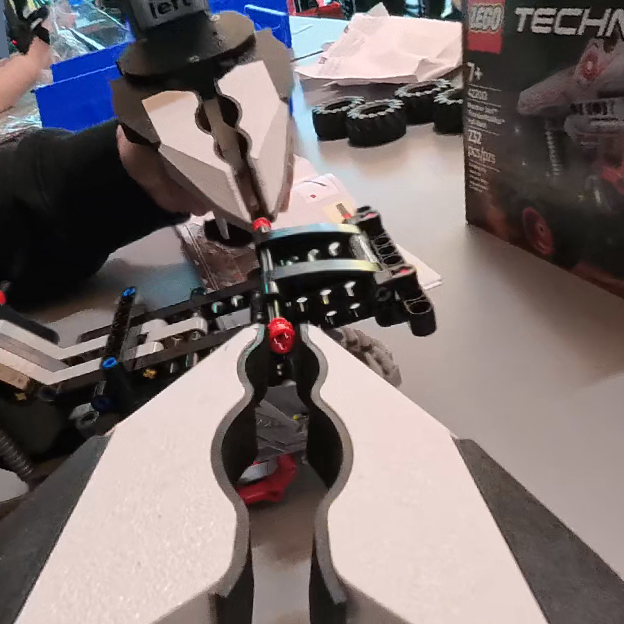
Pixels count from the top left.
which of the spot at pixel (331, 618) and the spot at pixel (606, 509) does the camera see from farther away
The spot at pixel (606, 509) sits farther back.
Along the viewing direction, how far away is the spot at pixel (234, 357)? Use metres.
Depth: 0.115 meters.
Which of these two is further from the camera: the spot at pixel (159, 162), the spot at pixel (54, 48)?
I think the spot at pixel (54, 48).
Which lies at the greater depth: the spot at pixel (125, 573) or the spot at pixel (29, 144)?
The spot at pixel (29, 144) is further away.
